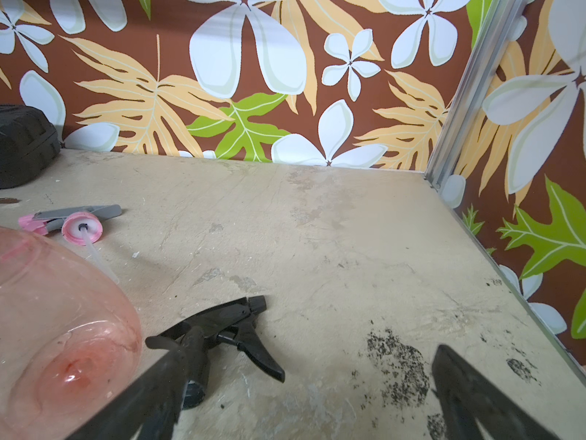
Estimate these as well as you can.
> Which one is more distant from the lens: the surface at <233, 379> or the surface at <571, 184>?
surface at <571, 184>
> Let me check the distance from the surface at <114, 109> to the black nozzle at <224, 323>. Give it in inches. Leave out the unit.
17.4
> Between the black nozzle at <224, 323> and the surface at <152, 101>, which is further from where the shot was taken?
surface at <152, 101>
